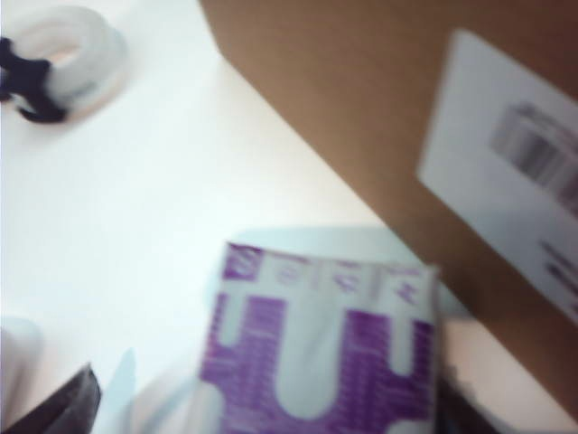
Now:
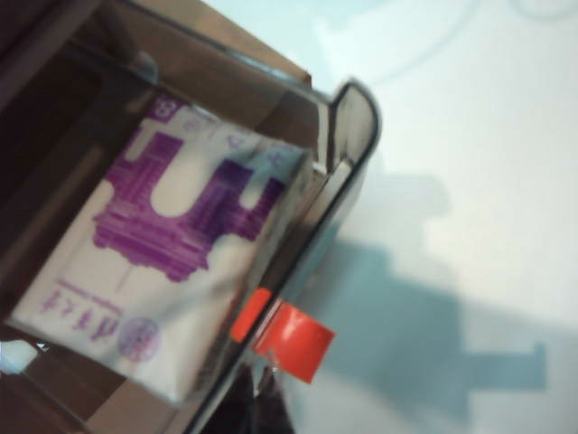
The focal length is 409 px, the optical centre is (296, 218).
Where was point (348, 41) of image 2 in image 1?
out of view
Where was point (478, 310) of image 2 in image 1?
out of view
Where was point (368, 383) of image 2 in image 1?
out of view
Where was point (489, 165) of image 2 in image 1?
out of view
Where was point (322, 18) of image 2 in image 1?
out of view
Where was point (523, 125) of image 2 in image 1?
out of view
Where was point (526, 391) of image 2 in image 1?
out of view
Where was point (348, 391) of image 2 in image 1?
out of view
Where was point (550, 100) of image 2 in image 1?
out of view
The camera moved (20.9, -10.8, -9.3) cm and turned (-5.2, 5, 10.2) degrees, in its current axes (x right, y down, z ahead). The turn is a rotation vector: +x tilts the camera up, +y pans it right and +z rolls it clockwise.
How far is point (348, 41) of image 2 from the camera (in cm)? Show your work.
Same point in image 1: out of view, so can't triangulate
Depth by eye ≈ 28.0 cm
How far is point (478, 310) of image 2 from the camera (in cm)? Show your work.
Same point in image 1: out of view, so can't triangulate
Depth by eye ≈ 21.3 cm
